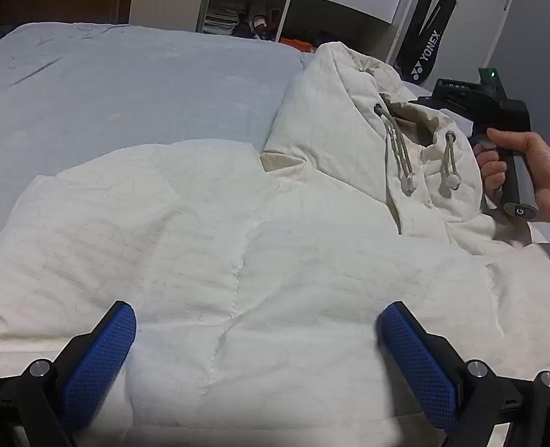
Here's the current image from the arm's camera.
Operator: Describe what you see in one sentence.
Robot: A white hooded garment with drawcords lies spread on a pale blue-grey covered surface, with my two gripper fingers in front and a person's hand holding another black device at the right.
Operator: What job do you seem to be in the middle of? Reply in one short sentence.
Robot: I seem to be handling a white hooded garment, perhaps to fold or straighten it.
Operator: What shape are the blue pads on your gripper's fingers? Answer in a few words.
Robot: Long with rounded tips
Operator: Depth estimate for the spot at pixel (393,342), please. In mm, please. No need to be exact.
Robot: 106
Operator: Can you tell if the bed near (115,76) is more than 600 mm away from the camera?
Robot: No.
